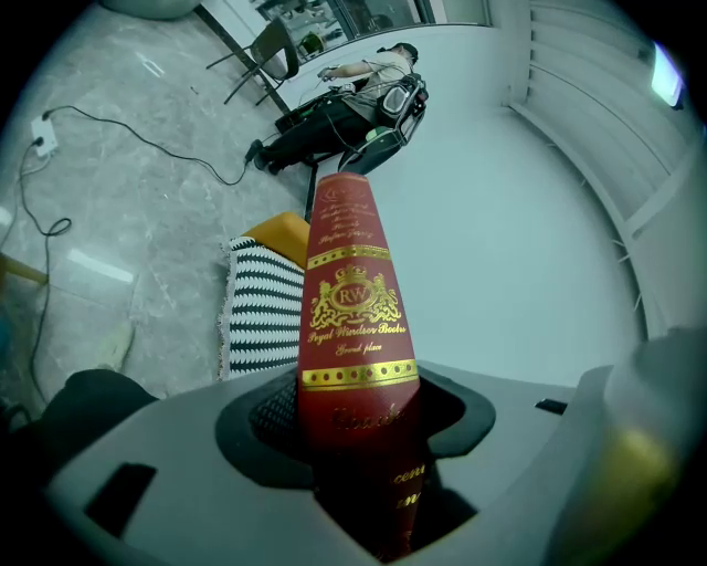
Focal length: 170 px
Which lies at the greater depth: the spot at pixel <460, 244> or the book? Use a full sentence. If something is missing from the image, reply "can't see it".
Comparing the book and the spot at pixel <460, 244>, the more distant object is the spot at pixel <460, 244>.
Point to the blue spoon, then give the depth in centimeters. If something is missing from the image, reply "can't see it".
can't see it
